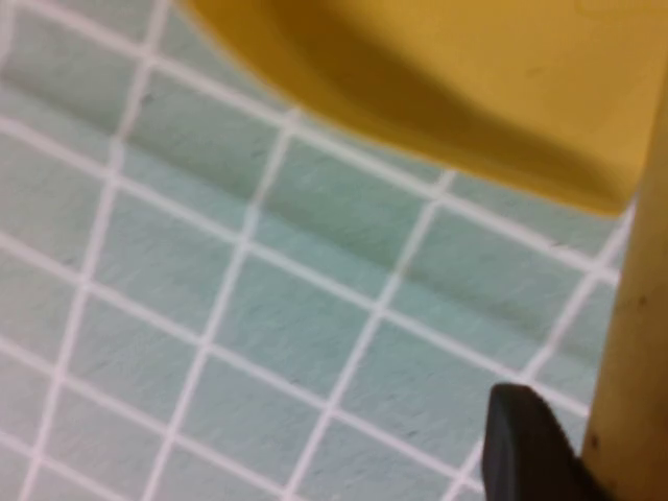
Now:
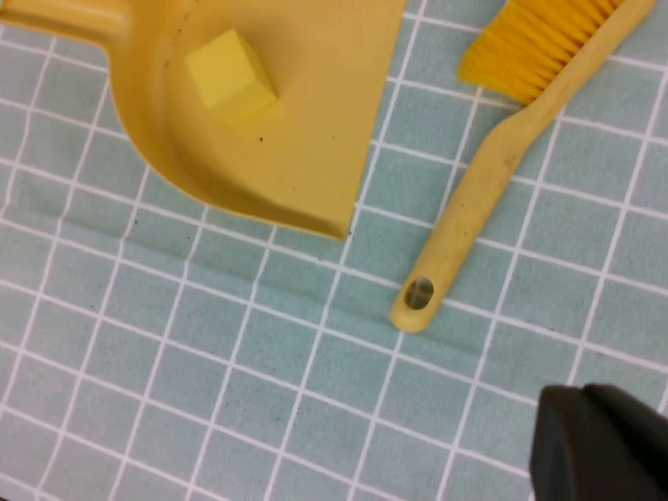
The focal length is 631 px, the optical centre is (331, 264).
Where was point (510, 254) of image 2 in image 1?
out of view
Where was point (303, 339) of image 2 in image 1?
[481, 393]
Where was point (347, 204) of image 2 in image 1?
[646, 126]
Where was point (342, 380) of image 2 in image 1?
hidden
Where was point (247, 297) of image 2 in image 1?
[375, 296]
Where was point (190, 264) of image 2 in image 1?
[259, 213]
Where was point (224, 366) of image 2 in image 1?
[316, 411]
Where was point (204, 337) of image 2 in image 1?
[280, 352]
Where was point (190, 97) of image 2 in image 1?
out of view
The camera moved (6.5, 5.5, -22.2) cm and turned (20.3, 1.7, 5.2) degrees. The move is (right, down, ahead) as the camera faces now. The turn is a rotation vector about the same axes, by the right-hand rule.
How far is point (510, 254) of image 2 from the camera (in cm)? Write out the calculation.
In image 1: out of view, so can't triangulate
Depth: about 37.0 cm
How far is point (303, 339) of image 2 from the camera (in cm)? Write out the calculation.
In image 1: (481, 393)
Lens distortion: small
Corrected for the turn = (481, 393) rotated by (-20.3, -1.7, -5.2) degrees = (506, 637)
Parallax in y = 637 - 339 = 298 px
Pixels from centre = 637 - 264 = 373 px
Depth = (focal length * move down - pixels from centre * move ahead) / parallax = (631 * 5.5 - 373 * (-22.2)) / 298 = (3470.5 - (-8280.6)) / 298 = 11751.1 / 298 = 39.4 cm
